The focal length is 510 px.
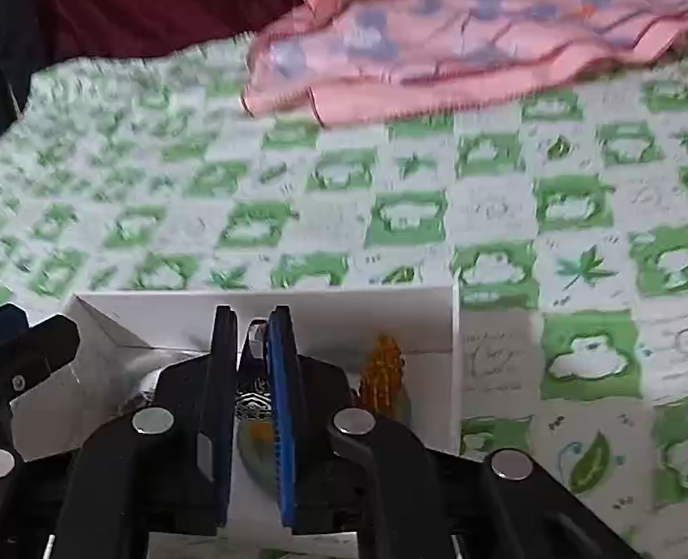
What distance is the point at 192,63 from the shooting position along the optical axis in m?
0.51

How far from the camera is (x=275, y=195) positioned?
1.056ft

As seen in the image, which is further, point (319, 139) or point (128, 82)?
point (128, 82)

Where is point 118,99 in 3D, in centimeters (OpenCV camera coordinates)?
(-25.3, -20.1, 50.5)

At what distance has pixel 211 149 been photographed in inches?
14.86

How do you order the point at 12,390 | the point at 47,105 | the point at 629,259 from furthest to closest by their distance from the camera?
the point at 47,105 → the point at 629,259 → the point at 12,390

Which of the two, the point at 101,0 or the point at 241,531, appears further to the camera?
the point at 101,0

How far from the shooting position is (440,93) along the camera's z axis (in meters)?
0.34

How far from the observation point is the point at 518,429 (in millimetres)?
186

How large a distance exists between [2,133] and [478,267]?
0.93 meters

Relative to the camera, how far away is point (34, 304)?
29.7cm

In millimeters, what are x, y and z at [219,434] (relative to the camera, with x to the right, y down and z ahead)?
(-20, 27, 81)

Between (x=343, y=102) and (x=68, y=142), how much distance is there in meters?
0.32

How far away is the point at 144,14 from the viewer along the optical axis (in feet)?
1.77

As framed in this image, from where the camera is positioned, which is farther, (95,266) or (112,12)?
(112,12)

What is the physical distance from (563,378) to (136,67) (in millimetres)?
586

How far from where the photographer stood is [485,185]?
0.28 m

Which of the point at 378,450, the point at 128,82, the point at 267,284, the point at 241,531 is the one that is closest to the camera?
the point at 378,450

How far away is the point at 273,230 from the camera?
0.989 feet

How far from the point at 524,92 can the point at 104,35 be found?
55.3cm

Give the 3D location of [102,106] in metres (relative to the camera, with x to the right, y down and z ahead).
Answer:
(-0.280, -0.199, 0.518)

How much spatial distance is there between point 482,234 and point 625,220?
0.08 metres

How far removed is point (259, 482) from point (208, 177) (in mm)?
242
